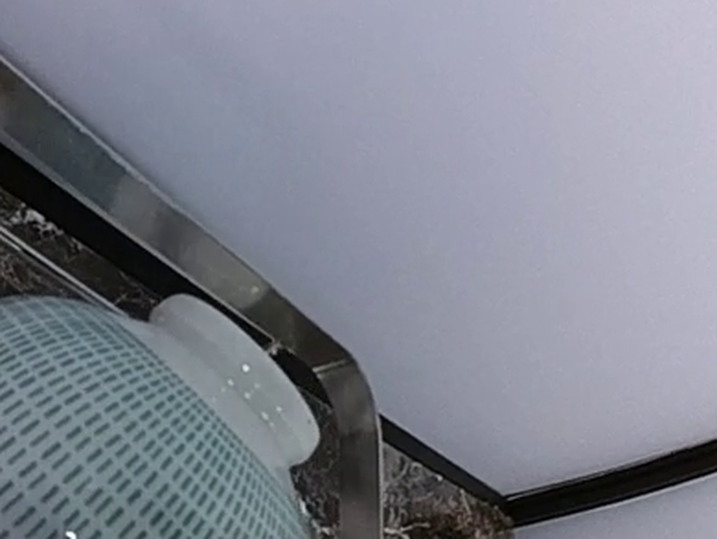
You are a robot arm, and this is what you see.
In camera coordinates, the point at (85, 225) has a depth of 10.1in.
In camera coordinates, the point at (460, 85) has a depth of 9.6in.
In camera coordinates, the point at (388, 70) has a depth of 9.3in.
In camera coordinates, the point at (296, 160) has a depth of 10.6in.
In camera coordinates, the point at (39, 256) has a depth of 9.0in.
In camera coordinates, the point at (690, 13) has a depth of 8.5in.
